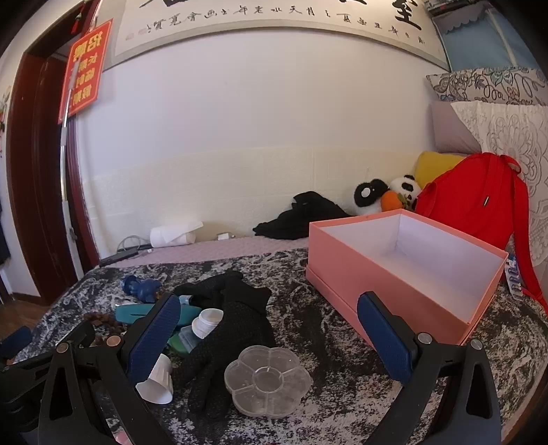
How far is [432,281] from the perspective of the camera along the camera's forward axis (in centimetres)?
35.1

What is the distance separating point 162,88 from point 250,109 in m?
0.364

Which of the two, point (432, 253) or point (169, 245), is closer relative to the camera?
point (432, 253)

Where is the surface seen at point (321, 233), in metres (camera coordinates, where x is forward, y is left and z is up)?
(0.362, -0.081, -0.019)

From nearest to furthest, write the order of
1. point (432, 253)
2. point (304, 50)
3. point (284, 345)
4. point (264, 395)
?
point (264, 395) → point (284, 345) → point (432, 253) → point (304, 50)

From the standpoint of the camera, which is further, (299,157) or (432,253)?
(299,157)

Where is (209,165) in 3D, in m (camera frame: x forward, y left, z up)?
(0.718, 0.227, 0.204)

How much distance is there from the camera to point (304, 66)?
0.620m

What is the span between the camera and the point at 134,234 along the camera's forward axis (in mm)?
782

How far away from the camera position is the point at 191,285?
37.7 centimetres

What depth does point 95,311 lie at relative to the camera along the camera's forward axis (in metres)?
0.336

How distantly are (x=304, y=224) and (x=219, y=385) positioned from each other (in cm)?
53.2

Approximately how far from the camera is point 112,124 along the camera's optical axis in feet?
2.113

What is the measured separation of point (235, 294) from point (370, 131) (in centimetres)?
73.1

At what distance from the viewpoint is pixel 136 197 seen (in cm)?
73.8

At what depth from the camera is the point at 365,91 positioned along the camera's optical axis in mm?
649

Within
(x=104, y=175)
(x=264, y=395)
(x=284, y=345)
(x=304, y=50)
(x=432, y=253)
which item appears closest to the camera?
(x=264, y=395)

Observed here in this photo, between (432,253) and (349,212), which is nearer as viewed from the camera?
(432,253)

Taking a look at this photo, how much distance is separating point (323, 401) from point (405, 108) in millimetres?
959

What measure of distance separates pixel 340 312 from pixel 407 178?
61.4cm

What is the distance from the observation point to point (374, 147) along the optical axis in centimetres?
71.6

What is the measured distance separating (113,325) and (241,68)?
0.841 m

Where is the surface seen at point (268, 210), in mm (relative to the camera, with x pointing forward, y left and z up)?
(772, 21, 44)
